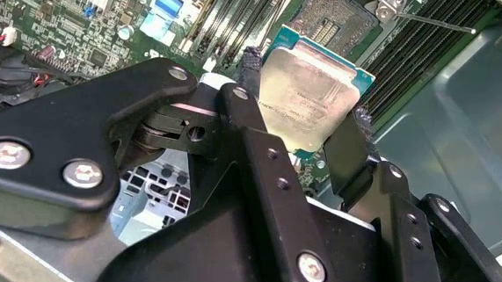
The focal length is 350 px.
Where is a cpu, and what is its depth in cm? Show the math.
Pixel: (311, 96)
Edge pixels: (260, 70), (343, 120)
Size in the image = √((343 − 260)² + (120 − 70)²) = 97 px
Actual size ≈ 4.2 cm
Distance = focal length × actual size ÷ size in the image = 350 × 4.2 ÷ 97 = 15.2 cm
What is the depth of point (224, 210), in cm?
7.3
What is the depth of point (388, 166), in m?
0.123
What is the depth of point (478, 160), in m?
0.198
